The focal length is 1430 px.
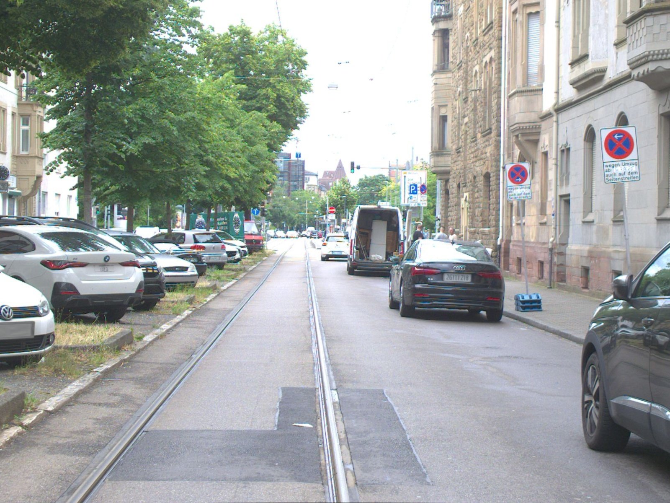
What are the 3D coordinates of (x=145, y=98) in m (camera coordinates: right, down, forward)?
(-4.71, -3.75, 35.48)

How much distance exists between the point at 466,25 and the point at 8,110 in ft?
76.7

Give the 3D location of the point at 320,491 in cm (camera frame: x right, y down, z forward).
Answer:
(-8, 138, 831)

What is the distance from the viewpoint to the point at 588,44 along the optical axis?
112 feet

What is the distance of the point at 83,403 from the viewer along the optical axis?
12.0 m

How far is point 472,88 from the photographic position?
58.6 m

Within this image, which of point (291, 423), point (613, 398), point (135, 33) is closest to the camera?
point (613, 398)

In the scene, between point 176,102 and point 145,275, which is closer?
point 145,275

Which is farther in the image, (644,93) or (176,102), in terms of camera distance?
(176,102)

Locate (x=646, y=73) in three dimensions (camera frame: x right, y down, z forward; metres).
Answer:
(5.78, -3.28, 26.68)

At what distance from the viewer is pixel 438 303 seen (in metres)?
25.6

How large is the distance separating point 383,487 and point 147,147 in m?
26.2

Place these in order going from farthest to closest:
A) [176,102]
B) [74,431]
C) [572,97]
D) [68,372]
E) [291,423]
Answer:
[572,97] > [176,102] > [68,372] > [291,423] > [74,431]

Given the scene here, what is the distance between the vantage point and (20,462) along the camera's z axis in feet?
29.7

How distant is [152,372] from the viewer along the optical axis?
1476 cm

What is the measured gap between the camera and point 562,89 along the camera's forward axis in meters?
38.7

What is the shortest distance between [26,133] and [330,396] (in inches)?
2585

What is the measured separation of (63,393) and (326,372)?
3725mm

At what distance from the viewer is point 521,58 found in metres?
46.9

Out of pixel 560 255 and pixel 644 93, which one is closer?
pixel 644 93

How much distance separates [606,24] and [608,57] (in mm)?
726

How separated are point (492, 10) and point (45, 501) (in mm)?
46504

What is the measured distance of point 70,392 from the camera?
41.1 feet
